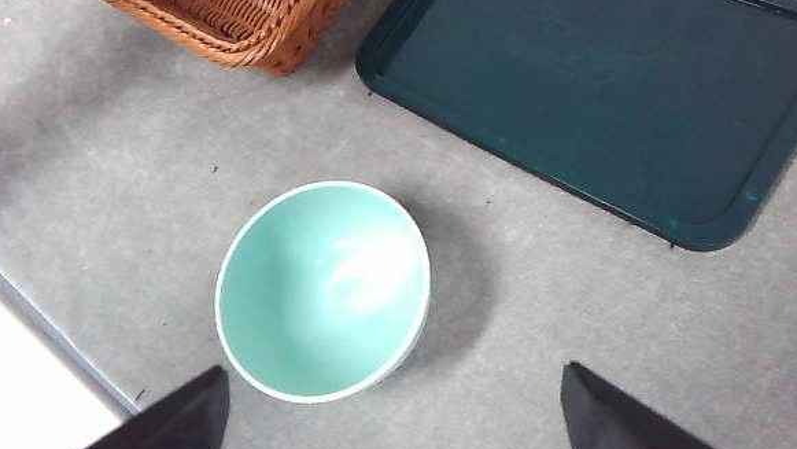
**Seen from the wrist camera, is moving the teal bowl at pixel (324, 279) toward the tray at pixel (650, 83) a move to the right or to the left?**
Right.

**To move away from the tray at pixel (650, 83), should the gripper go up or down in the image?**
Down.

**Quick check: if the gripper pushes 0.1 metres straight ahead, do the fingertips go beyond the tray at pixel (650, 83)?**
No.

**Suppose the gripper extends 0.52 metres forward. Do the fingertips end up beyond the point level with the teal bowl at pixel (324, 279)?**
Yes.

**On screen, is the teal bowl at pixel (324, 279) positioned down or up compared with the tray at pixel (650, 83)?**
Down.

